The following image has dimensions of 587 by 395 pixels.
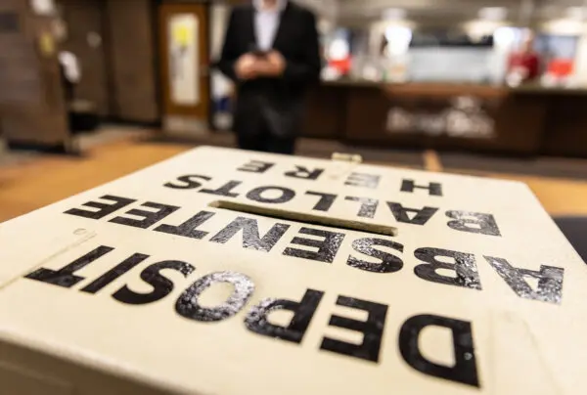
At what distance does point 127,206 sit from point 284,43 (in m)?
1.39

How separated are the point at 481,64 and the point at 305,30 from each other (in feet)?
19.6

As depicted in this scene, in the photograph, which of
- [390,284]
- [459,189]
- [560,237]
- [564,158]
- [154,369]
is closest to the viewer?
[154,369]

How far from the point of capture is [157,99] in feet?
22.5

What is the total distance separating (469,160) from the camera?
4762mm

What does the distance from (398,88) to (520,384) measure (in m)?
4.84

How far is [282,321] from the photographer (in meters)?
0.50

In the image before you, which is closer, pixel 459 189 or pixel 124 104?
pixel 459 189

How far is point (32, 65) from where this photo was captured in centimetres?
410

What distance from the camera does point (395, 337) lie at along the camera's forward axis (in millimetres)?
477

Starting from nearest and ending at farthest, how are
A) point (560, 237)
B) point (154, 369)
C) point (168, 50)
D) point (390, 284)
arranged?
point (154, 369) → point (390, 284) → point (560, 237) → point (168, 50)

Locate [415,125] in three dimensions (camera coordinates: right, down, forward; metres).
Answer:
(1.35, -0.80, 5.06)

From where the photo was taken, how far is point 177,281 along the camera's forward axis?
57cm

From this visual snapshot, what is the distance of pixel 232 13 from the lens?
205 cm

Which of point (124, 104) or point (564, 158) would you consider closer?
point (564, 158)

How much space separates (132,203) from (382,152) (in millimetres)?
4448

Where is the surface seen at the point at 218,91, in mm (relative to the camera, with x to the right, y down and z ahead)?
(-1207, -1712, 7363)

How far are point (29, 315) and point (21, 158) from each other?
173 inches

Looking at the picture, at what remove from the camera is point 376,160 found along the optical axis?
4586 mm

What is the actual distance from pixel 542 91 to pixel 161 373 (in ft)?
16.4

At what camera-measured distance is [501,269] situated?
2.12 ft

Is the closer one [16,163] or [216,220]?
[216,220]

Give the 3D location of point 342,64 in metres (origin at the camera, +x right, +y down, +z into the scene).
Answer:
(0.68, -1.83, 6.25)
